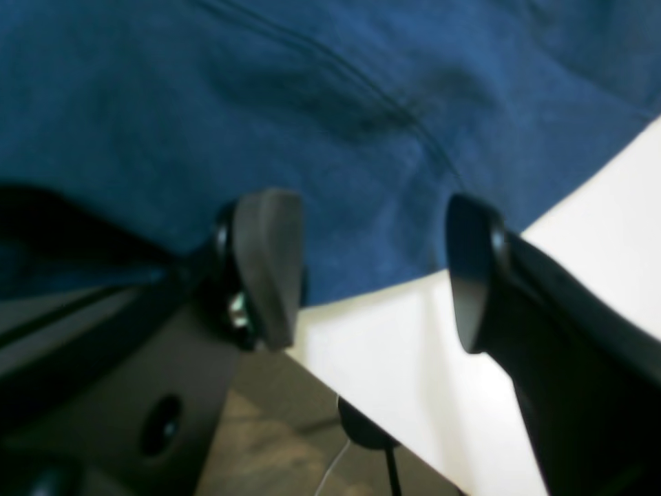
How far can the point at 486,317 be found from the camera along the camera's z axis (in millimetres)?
84

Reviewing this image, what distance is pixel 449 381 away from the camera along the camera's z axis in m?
0.162

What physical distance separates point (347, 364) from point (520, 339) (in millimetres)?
97

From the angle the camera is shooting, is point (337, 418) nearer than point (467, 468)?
No

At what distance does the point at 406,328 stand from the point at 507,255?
0.087m

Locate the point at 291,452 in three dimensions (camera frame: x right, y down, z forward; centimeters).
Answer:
(-9.9, 54.1, 101.1)

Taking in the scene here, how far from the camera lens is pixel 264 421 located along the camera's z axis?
3.262 ft

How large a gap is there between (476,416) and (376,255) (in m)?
0.093

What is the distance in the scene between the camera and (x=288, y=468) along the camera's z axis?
3.343 feet

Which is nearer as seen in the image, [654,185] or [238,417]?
[654,185]

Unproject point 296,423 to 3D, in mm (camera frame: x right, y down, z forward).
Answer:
(-85, 455, 995)

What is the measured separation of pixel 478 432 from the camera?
0.165 metres

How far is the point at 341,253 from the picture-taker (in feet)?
0.439

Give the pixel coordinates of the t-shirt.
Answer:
[276,103]

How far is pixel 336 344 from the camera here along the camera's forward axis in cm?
16.1

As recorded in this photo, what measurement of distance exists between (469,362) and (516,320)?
0.094m

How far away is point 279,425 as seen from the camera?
3.270ft

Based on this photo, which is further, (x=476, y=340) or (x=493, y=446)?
(x=493, y=446)
